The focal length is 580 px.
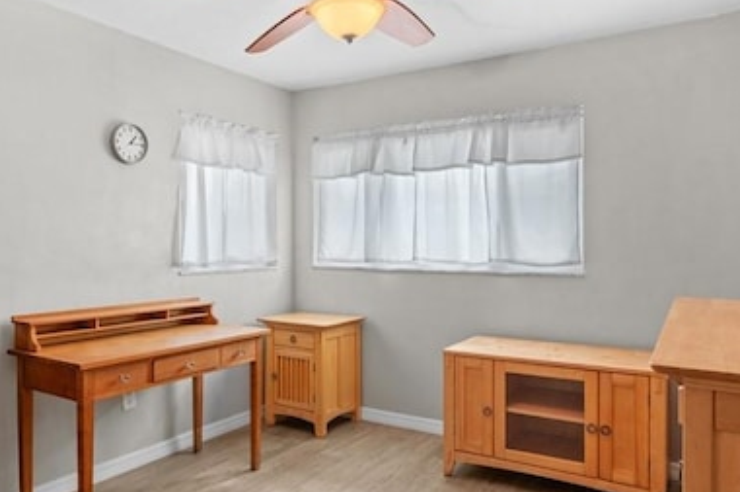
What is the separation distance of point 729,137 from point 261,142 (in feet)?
9.60

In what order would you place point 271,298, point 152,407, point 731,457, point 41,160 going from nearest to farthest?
1. point 731,457
2. point 41,160
3. point 152,407
4. point 271,298

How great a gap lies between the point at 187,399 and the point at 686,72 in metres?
3.51

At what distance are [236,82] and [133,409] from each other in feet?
7.54

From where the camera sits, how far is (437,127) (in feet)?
13.2

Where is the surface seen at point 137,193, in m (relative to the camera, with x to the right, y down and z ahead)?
(-1.39, -0.31, 3.40)

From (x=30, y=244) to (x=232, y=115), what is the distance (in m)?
1.70

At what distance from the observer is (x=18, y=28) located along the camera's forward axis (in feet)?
9.14

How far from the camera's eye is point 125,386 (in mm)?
2585

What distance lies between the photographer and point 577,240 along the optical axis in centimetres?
360

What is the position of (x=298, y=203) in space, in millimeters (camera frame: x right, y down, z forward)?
(-584, -346, 4682)

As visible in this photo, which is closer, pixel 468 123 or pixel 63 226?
pixel 63 226

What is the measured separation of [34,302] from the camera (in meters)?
2.87

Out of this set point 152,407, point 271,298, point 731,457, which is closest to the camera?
point 731,457

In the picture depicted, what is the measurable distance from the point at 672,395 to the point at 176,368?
8.28 feet

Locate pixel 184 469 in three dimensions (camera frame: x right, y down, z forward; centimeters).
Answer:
(-109, 130, 334)

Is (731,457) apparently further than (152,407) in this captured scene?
No

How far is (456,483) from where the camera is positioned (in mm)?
3244

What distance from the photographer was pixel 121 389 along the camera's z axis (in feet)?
8.40

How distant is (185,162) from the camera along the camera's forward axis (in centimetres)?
370

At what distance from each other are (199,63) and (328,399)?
242 cm

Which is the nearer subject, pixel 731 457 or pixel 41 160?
pixel 731 457

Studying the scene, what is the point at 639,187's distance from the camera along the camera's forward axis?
3434 millimetres
